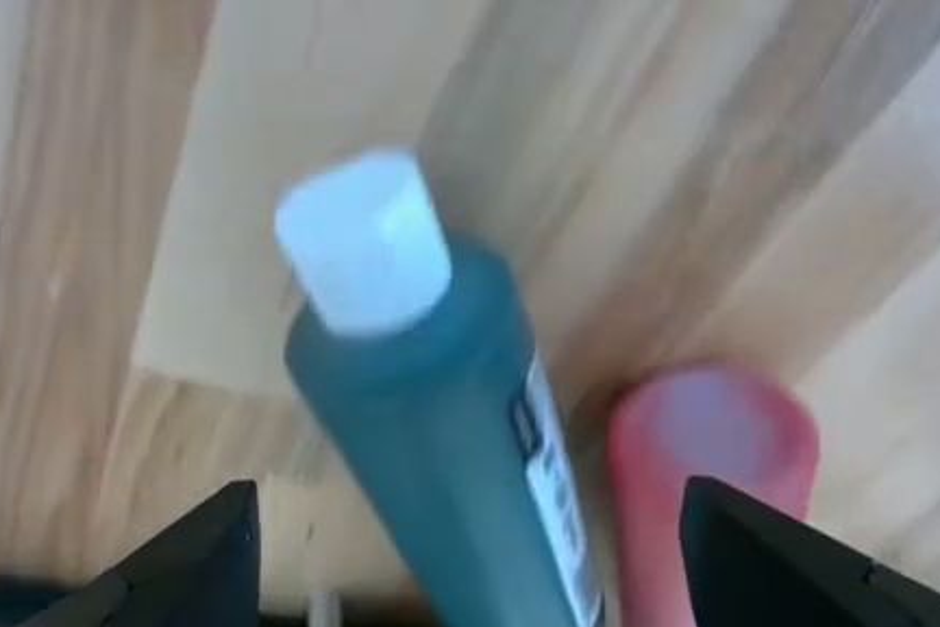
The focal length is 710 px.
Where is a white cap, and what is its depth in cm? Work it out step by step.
Location: (360, 231)
Edges: (333, 168), (403, 327)
Size in pixels = √((403 − 333)² + (327 − 168)²) = 174 px
Real size ≈ 3.1 cm
Distance from the camera = focal length × real size ÷ size in pixels = 710 × 3.1 ÷ 174 = 12.6 cm
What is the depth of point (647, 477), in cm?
17.5
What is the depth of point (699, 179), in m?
0.157
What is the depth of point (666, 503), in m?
0.174
